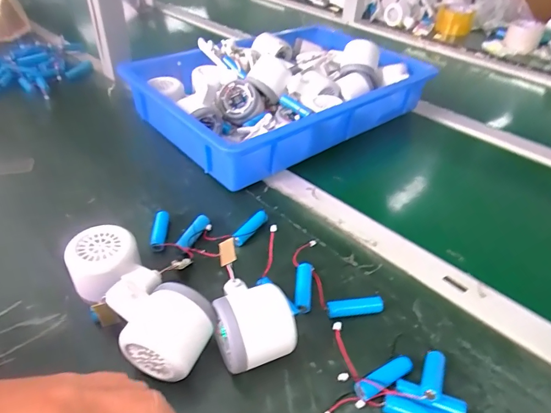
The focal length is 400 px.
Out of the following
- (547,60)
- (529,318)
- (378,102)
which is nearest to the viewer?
(529,318)

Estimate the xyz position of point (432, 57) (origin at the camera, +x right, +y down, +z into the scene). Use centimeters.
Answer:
(42.0, -40.0, 106.1)

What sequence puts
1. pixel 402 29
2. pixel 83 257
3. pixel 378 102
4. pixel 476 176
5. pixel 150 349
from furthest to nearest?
pixel 402 29, pixel 476 176, pixel 378 102, pixel 83 257, pixel 150 349

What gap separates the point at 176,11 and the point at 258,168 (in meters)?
0.795

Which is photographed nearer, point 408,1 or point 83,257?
point 83,257

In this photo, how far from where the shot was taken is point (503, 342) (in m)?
0.355

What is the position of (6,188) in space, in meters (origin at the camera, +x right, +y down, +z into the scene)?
(-0.335, -0.023, 0.493)

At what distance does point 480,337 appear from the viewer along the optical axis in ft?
1.173

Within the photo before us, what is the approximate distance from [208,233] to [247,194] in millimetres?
83

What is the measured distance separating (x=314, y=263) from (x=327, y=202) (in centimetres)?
10.2

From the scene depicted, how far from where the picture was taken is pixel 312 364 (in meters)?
0.331

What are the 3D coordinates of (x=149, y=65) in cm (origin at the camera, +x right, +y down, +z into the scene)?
(-18.9, -21.2, 59.5)

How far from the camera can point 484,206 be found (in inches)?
30.38

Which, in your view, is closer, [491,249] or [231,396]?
[231,396]

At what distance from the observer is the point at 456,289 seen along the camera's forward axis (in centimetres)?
39.5

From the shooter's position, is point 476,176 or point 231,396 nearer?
point 231,396

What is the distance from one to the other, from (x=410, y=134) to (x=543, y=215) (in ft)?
0.994

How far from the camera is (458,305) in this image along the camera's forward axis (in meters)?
0.384

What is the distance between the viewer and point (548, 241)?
753mm

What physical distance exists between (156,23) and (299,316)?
97.5cm

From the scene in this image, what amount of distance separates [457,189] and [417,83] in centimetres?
25.4

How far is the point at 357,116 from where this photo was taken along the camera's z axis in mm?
553

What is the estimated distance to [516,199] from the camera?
2.475ft
